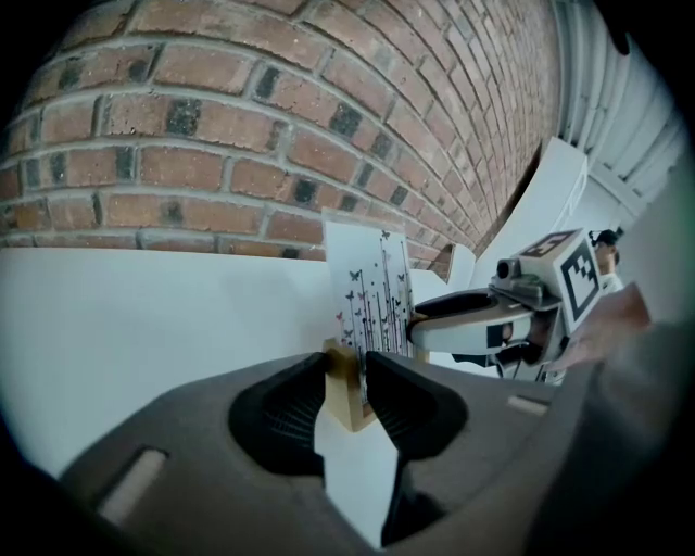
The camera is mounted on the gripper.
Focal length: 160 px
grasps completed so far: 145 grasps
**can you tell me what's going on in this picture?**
a gripper is reaching toward a wooden piece and a clear panel with butterflies and stems on it, on a white surface by a brick wall, with another gripper-like device on the right.

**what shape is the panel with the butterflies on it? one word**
rectangular

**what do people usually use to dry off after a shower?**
a towel

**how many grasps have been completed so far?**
145 grasps

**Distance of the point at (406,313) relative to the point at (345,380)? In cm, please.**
approx 7.5 centimeters

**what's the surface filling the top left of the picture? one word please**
wall

